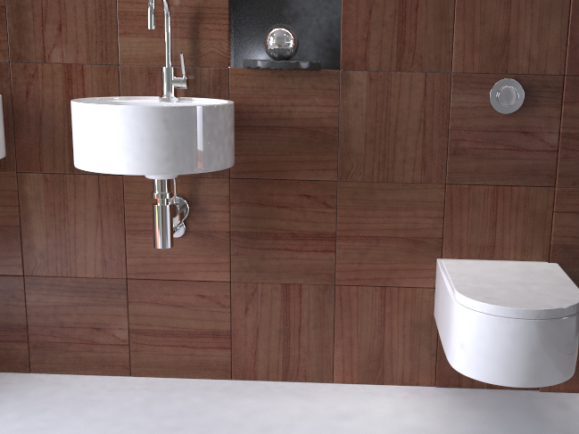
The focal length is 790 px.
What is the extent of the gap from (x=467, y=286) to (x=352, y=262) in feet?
1.57

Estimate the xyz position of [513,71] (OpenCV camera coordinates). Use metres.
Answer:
(0.63, -0.41, 2.20)

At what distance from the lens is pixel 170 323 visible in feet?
8.03

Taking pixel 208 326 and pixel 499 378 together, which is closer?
pixel 499 378

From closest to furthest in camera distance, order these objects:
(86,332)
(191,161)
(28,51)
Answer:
(191,161) < (28,51) < (86,332)

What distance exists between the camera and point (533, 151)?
224 cm

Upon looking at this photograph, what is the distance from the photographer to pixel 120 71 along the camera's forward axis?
2.31 m

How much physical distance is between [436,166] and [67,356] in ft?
4.19

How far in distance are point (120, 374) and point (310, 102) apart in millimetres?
1030

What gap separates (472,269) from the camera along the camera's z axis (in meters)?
2.11

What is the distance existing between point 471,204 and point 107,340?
119cm

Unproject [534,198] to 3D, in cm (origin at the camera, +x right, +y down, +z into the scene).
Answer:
(71, -5, 226)

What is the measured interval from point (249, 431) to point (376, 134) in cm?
90

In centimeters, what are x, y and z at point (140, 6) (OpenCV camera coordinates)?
(-42, -59, 227)

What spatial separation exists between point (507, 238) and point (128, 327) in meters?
1.18

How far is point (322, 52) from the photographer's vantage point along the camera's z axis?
92.7 inches

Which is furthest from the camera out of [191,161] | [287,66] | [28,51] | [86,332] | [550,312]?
[86,332]

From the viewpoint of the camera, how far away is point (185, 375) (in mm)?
2478

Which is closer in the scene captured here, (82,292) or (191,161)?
(191,161)

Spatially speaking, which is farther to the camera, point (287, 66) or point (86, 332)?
point (86, 332)

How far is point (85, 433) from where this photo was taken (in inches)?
83.7

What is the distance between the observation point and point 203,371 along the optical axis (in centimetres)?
247

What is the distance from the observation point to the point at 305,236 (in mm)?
2354
